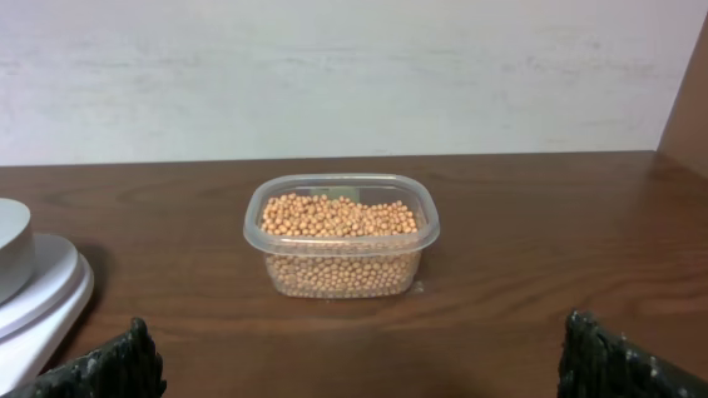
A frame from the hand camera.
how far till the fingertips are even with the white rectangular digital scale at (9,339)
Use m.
Roughly 0.146 meters.
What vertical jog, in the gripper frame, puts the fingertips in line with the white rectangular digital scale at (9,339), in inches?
Go 4.8 inches down.
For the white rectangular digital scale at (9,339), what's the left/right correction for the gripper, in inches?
About 9.4 inches to the left, I think.
